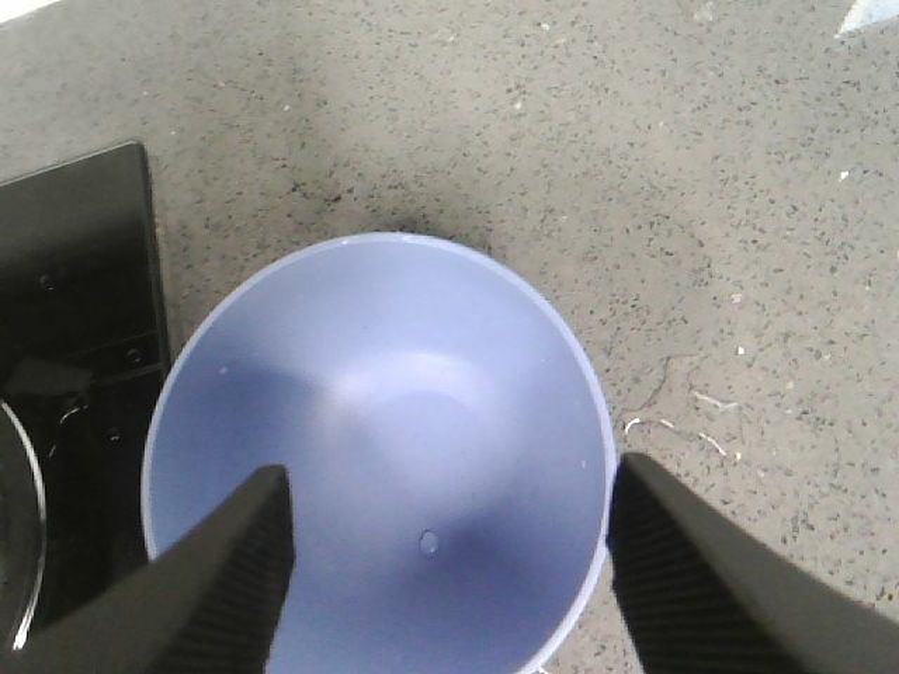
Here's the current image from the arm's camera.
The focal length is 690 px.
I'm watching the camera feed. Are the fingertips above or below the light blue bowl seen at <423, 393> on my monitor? below
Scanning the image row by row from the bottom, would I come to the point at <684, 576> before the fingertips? yes
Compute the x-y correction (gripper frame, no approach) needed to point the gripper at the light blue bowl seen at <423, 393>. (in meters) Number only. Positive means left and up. [0.011, -0.055]
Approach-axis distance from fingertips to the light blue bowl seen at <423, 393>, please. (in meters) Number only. 0.153
